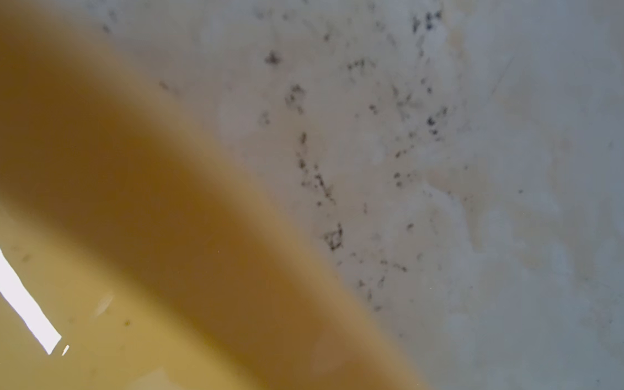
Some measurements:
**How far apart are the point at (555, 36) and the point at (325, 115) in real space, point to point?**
~5.8 centimetres

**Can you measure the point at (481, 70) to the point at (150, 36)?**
~6.9 centimetres

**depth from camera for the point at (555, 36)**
~8.3 centimetres

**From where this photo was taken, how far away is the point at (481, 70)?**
~8.3 centimetres

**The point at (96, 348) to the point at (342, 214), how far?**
~7.0 centimetres

